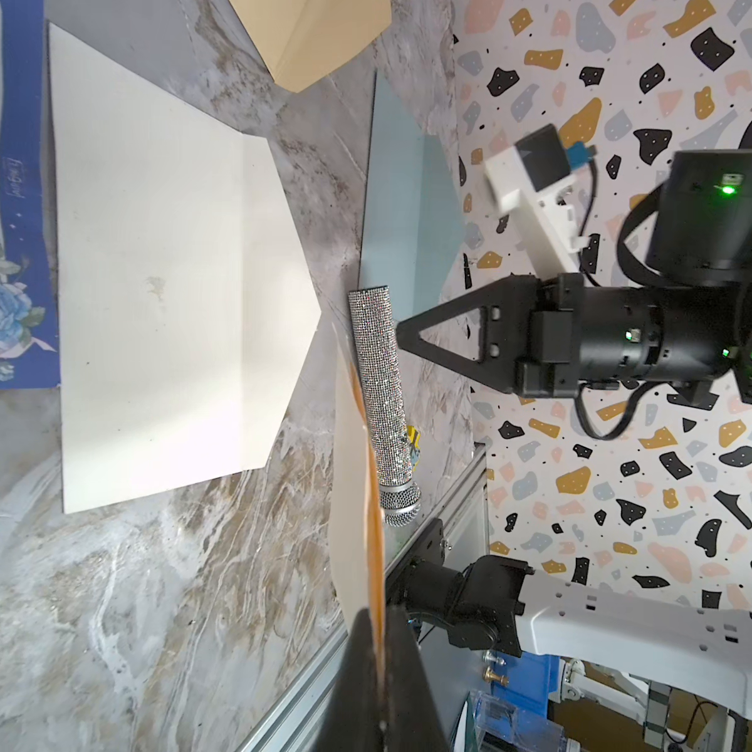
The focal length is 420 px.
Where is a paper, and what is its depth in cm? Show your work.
Position in the image: (189, 311)
Edge pixels: (59, 268), (304, 261)
Apparent span = sqrt((304 - 59)^2 + (268 - 261)^2) = 245 px
Real span: about 16.7 cm
Distance = focal length * real span / apparent span = 420 * 16.7 / 245 = 28.6 cm
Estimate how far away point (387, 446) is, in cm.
41.7
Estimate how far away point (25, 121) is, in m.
0.189
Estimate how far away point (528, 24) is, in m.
0.558
